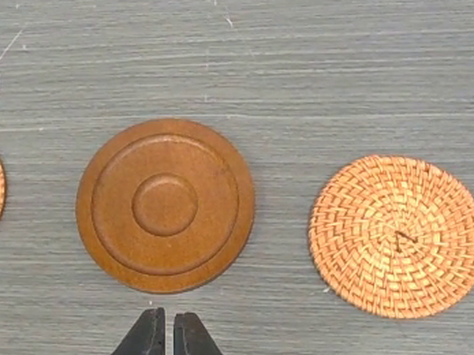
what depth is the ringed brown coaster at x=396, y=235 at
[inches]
12 inches.
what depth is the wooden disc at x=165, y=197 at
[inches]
13 inches.
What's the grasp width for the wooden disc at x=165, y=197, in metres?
0.11 metres.
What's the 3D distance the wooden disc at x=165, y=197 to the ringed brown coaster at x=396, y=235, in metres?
0.14 metres.
